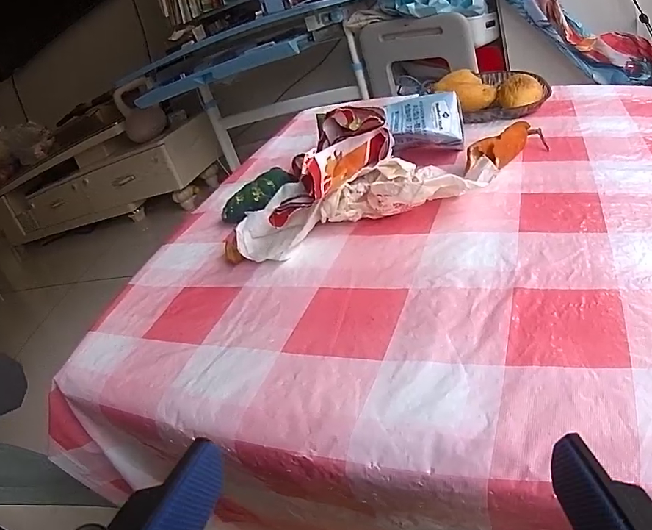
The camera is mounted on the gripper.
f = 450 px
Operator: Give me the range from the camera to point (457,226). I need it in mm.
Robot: ~275 mm
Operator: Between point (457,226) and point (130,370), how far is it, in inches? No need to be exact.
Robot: ~9 in
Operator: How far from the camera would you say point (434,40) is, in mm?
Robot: ~1097 mm
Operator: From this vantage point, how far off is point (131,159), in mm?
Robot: ~1576 mm
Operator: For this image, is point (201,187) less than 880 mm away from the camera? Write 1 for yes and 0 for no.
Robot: 0
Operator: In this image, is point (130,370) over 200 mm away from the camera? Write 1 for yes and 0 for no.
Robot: 1
